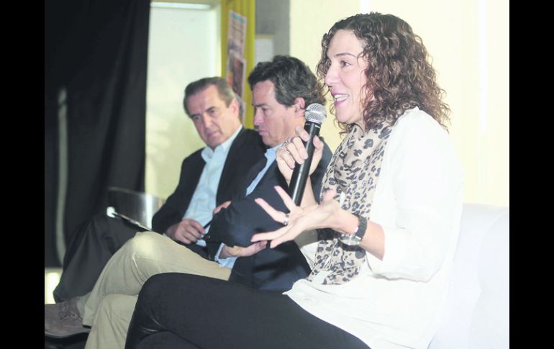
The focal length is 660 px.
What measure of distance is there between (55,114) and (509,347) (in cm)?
477

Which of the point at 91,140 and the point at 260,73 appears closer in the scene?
the point at 260,73

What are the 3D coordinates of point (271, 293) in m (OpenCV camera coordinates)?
(-0.01, 0.29, 1.60)

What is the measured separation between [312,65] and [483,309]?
81.3 inches

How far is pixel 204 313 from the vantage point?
4.97ft

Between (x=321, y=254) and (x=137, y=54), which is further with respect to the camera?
(x=137, y=54)

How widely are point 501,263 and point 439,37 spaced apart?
121cm

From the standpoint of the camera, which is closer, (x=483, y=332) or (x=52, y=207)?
(x=483, y=332)

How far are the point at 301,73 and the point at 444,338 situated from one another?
139 cm

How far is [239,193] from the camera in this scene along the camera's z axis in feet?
8.39

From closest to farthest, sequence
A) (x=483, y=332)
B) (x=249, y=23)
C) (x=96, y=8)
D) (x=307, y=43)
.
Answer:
1. (x=483, y=332)
2. (x=307, y=43)
3. (x=249, y=23)
4. (x=96, y=8)

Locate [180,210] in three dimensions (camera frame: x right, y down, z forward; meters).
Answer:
(-0.48, 0.18, 3.31)

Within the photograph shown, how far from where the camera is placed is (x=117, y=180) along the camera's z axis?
562 centimetres

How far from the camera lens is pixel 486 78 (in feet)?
7.65

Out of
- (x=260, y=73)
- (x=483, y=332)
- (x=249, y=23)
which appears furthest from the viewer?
(x=249, y=23)

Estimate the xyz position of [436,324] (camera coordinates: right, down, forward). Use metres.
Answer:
(0.37, 0.35, 1.53)

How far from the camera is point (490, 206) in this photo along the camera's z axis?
1.73 metres

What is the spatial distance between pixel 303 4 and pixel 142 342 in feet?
7.88

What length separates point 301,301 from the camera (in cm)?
157

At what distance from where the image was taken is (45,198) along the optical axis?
215 inches

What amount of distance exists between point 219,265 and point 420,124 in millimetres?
1172

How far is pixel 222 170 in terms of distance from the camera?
3.19m

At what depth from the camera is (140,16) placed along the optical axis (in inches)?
220
